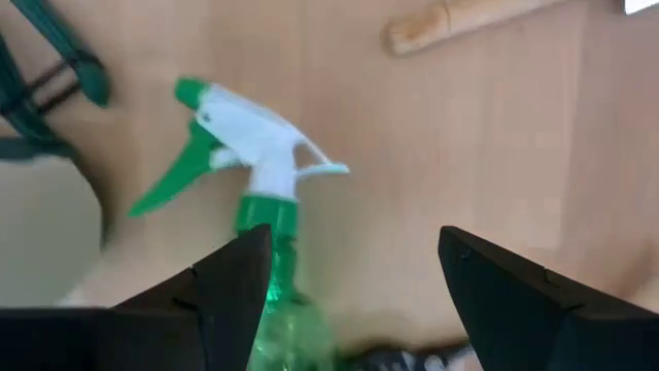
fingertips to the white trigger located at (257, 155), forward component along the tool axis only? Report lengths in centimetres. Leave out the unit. 5.5
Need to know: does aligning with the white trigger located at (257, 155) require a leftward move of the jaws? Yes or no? Yes.
